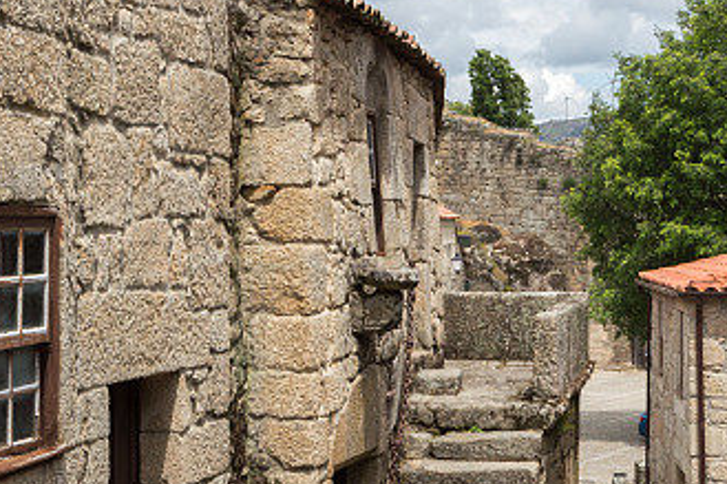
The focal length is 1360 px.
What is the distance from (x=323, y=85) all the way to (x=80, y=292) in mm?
2682

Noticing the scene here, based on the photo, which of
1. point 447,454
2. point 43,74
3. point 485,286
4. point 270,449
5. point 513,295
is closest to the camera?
point 43,74

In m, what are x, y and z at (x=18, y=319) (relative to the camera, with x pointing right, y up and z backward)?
(-1.23, -0.28, -4.92)

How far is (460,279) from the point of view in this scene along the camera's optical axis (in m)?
19.6

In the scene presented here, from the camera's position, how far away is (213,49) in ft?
22.5

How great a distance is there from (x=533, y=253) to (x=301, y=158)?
2503 cm

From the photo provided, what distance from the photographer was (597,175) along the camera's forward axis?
26.0 metres

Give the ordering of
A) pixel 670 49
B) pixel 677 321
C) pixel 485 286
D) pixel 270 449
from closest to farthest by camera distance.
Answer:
1. pixel 270 449
2. pixel 677 321
3. pixel 485 286
4. pixel 670 49

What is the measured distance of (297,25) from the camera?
24.1 ft

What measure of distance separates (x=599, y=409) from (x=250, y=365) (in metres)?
24.6

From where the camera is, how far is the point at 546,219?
110 feet

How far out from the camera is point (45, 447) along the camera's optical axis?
5.07 m

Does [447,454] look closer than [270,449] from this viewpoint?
No

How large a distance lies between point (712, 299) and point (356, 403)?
7.76 metres

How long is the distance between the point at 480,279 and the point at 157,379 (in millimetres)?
14875

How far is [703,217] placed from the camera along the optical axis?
24693mm

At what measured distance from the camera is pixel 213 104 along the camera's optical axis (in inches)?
270

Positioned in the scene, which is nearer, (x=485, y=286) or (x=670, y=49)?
(x=485, y=286)

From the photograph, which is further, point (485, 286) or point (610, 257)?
point (610, 257)

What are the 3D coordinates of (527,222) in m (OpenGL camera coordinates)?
(4.03, 0.49, -33.47)

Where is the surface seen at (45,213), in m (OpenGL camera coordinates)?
(-1.17, 0.11, -5.05)

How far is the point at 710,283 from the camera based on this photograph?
1481cm

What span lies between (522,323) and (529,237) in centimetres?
2010
